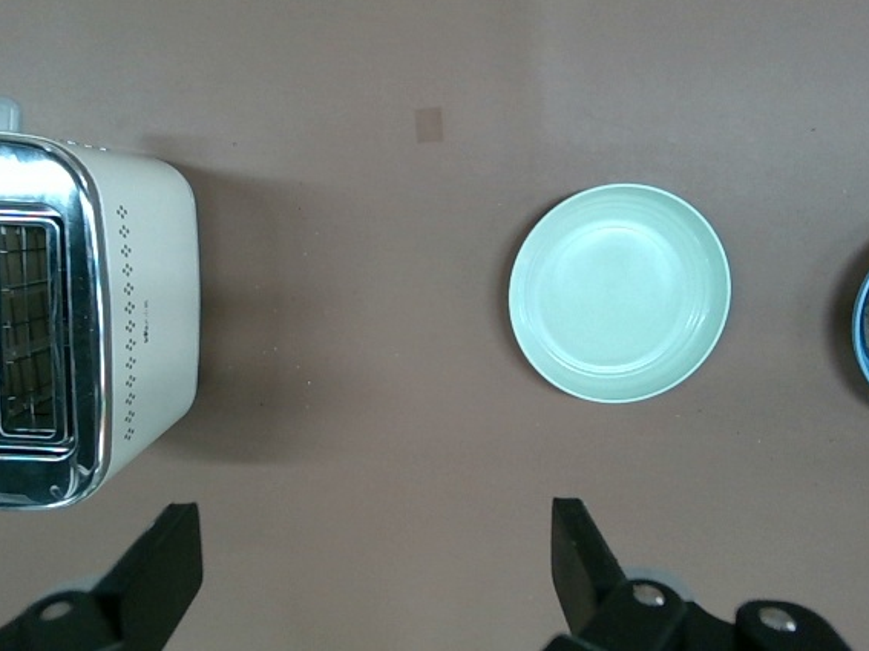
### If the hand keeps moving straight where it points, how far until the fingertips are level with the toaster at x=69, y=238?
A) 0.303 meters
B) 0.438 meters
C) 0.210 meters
C)

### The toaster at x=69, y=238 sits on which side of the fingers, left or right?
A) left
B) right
A)

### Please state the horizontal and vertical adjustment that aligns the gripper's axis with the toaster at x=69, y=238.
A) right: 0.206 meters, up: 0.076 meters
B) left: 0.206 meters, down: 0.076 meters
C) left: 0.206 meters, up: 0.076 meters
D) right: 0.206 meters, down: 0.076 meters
C)

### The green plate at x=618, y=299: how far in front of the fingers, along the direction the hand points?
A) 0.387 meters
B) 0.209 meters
A)

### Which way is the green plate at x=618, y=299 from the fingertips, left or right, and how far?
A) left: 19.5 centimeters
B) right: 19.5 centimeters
B)

